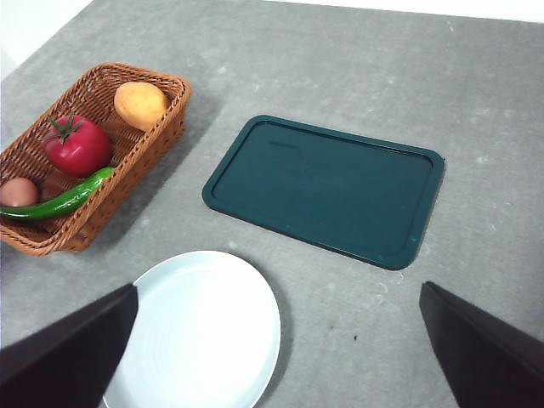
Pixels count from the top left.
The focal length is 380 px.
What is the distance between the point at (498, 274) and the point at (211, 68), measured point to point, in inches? About 20.1 inches.
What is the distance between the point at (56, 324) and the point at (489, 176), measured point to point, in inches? About 17.8 inches.
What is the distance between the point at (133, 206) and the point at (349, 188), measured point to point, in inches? About 11.0 inches.
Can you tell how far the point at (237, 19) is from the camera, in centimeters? Approximately 70.3 centimeters.
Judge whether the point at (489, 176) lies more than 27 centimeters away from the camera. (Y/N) Y.
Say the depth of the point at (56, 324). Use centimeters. Somewhere near 9.5 centimeters.
